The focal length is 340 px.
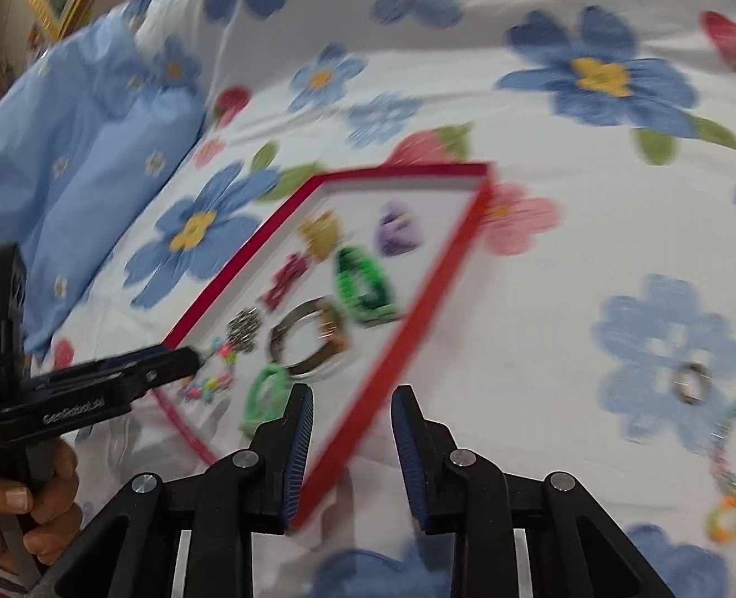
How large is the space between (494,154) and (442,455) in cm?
28.9

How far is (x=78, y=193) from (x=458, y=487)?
0.784 meters

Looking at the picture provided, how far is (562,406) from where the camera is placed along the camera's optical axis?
14.8 cm

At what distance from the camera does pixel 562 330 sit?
17.4 cm

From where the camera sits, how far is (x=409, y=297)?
231mm

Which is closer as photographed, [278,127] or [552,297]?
[552,297]

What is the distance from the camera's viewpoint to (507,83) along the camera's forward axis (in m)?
0.346

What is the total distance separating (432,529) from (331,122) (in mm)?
506

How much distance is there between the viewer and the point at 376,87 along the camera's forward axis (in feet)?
1.429

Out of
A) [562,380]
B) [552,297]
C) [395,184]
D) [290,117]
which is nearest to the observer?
[562,380]

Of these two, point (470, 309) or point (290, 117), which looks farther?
point (290, 117)

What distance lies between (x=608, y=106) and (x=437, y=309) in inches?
12.81

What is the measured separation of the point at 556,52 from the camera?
323 millimetres

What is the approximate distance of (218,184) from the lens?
0.490 metres

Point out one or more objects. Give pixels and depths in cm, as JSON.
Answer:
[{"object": "flowered sheet", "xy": [533, 324], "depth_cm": 18.4}]

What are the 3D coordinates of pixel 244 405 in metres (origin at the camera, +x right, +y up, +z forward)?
(-0.087, -0.075, 0.222)

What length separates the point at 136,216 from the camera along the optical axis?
55.7cm

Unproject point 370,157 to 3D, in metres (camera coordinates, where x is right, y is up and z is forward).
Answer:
(0.004, 0.172, 0.393)
